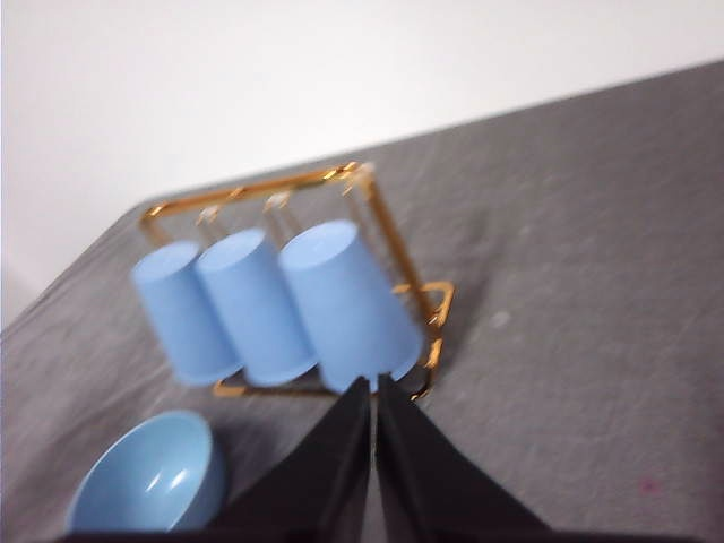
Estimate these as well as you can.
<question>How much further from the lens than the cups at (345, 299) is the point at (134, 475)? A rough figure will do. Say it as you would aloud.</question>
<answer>Eight centimetres</answer>
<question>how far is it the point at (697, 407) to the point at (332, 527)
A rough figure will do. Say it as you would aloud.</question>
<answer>Thirty-one centimetres</answer>
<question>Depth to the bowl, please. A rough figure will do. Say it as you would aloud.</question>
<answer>Forty-two centimetres</answer>
